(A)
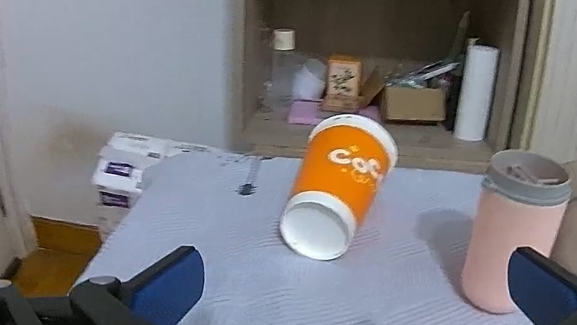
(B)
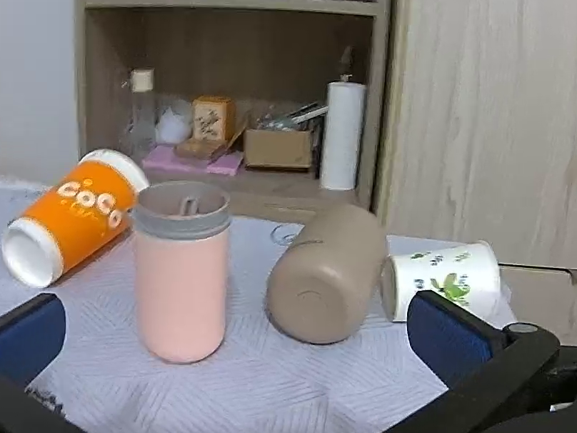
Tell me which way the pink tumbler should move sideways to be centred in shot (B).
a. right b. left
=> a
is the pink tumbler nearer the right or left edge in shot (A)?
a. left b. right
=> b
